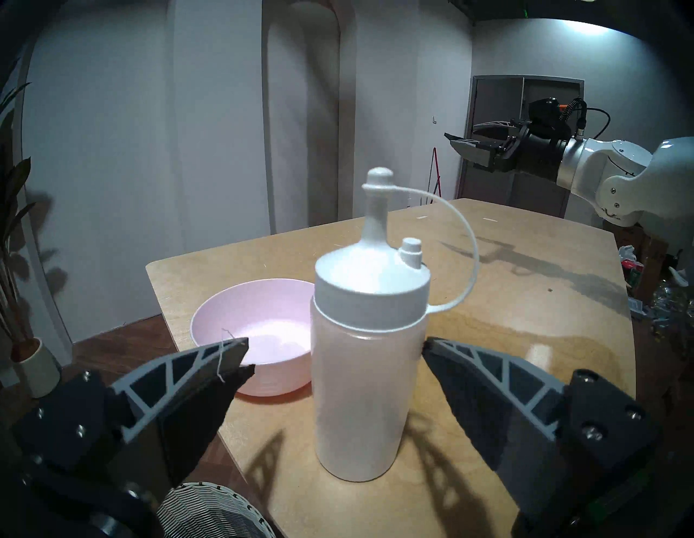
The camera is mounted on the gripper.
I need to know which of the small white bottle at (360, 394) and point (445, 28) is farther from the camera.
=> Point (445, 28).
How far away does the pale pink bowl at (259, 323) sit from the point where this was shot, in m?
=> About 0.26 m.
Is point (256, 129) less than 2.5 m out from the lens? Reply YES or NO.
=> YES.
What's the depth of point (110, 196) in this frame, in m?
=> About 1.19 m.
Depth reading at point (566, 60), in m?
=> About 2.43 m.
